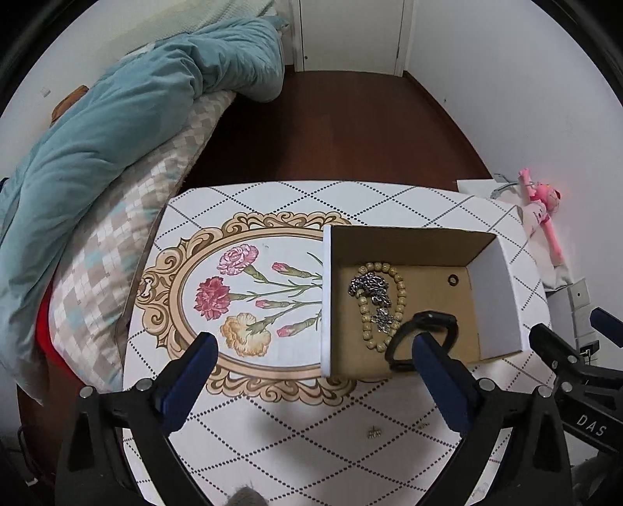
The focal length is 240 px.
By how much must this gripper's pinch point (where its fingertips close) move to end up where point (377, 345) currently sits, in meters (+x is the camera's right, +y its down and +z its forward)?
(0.061, 0.042, 0.082)

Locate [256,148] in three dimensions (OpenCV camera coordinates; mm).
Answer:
(-271, -551, 1015)

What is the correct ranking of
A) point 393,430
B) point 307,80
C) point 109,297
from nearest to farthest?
point 393,430
point 109,297
point 307,80

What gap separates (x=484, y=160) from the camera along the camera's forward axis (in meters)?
0.857

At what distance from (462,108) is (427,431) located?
1.453 meters

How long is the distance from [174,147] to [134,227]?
190mm

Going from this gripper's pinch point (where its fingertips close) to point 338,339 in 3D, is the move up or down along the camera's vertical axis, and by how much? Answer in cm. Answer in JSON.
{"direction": "down", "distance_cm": 3.6}

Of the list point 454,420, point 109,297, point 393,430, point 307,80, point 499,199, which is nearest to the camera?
point 454,420

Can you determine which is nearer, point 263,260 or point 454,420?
point 454,420

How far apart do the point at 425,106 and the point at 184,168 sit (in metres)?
1.584

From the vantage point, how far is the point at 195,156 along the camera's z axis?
1.375 feet

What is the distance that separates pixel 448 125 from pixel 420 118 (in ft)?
0.592

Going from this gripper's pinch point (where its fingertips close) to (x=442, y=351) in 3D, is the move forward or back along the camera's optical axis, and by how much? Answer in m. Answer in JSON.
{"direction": "back", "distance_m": 0.045}

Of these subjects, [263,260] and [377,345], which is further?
[263,260]

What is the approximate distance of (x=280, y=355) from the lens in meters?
0.214

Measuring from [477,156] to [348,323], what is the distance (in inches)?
47.30

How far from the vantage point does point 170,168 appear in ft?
1.145

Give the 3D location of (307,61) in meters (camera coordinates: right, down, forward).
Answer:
(-0.047, -1.670, 1.442)

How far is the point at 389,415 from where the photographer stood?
18.5 cm

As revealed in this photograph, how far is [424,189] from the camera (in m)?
0.301

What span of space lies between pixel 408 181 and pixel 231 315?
91.8 centimetres

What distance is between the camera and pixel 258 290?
244mm

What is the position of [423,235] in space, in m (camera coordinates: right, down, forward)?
(0.099, -0.026, 0.197)

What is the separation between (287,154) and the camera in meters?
0.981

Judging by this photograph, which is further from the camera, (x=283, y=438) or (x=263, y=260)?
(x=263, y=260)

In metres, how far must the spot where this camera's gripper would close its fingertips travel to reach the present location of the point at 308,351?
0.098

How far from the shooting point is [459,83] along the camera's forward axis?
84.9 cm
